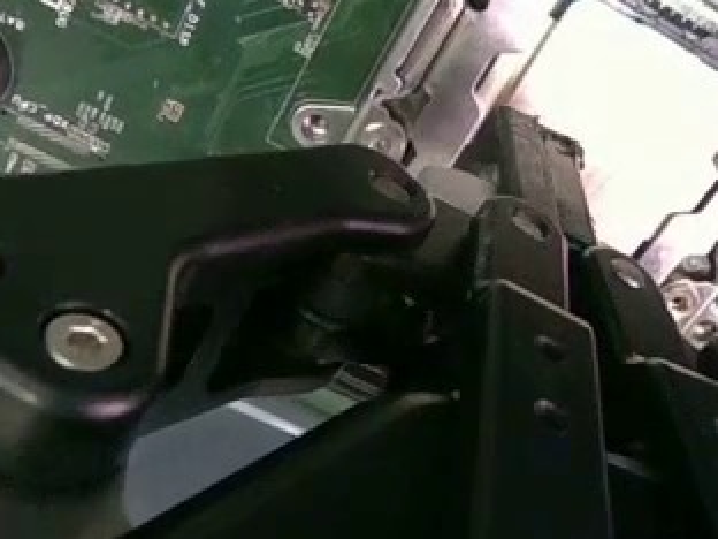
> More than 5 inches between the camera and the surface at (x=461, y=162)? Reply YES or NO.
YES.
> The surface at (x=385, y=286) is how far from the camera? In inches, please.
Approx. 4.3 inches.
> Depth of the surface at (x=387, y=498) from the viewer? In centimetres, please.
Approx. 7.7 centimetres.
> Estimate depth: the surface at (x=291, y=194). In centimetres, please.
Approx. 10.2 centimetres.
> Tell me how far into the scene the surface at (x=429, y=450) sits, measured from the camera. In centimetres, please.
Approx. 8.3 centimetres.
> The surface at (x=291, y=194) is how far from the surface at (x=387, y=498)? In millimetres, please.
Approx. 38 millimetres.
